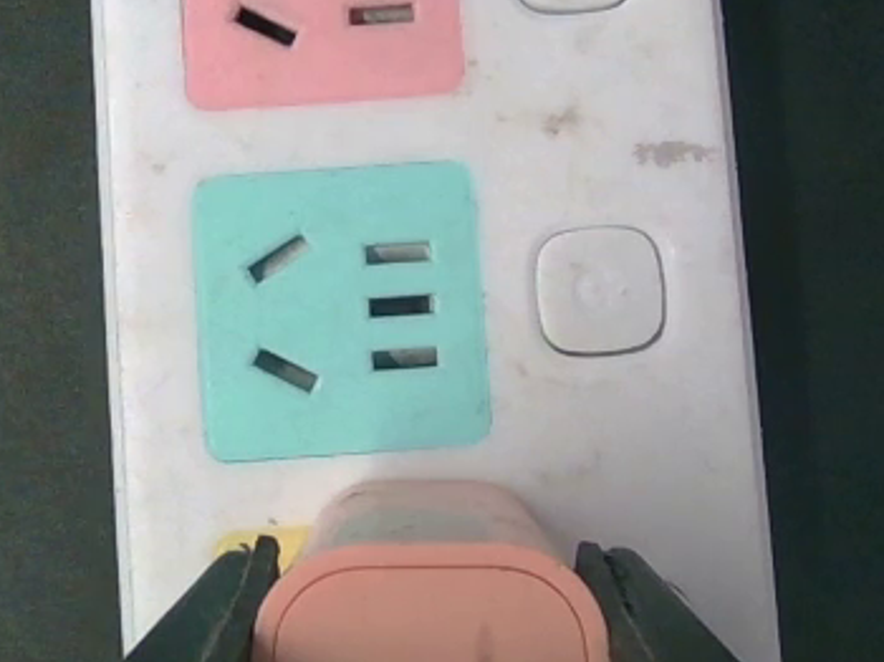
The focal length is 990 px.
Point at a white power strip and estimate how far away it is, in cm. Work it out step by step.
Position in the image: (556, 102)
Endpoints: (101, 185), (732, 156)
Span in the image = √((732 − 101)² + (185 − 156)²) = 632 px
Actual span ≈ 7.8 cm
Depth = focal length × actual span ÷ span in the image = 990 × 7.8 ÷ 632 = 12.2 cm
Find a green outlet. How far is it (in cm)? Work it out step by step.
Position in the image: (339, 276)
Endpoints: (199, 321), (481, 301)
Span in the image = √((481 − 199)² + (321 − 301)²) = 283 px
Actual span ≈ 3.4 cm
Depth = focal length × actual span ÷ span in the image = 990 × 3.4 ÷ 283 = 11.9 cm
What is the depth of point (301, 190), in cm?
11.9
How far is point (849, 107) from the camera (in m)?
0.15
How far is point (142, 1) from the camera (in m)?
0.12
